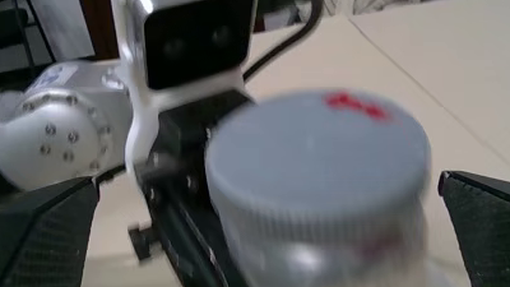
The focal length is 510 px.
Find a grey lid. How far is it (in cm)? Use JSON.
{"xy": [311, 166], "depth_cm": 11.3}
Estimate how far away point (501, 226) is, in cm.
8.2
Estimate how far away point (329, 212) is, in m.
0.10
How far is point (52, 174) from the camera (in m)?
0.26
